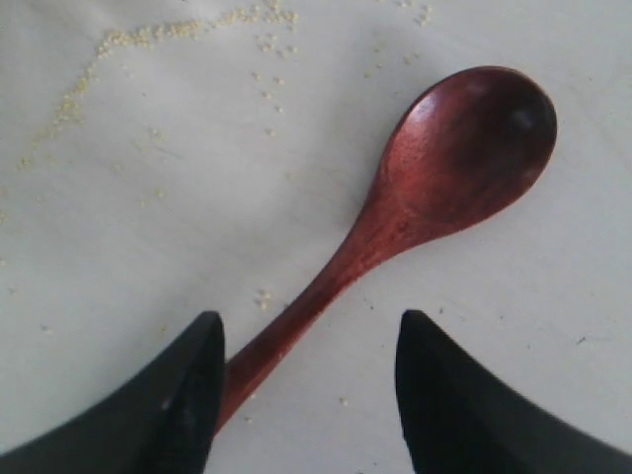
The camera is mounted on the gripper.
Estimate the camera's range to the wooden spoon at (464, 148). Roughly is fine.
Roughly 15 cm from the viewpoint.
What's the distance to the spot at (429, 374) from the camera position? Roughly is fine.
The depth is 10 cm.
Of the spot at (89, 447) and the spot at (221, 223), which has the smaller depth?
The spot at (89, 447) is the nearer one.
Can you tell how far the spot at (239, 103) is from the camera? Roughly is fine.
It's about 16 cm away.
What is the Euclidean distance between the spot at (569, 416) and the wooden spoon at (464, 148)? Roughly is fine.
It comes to 9 cm.
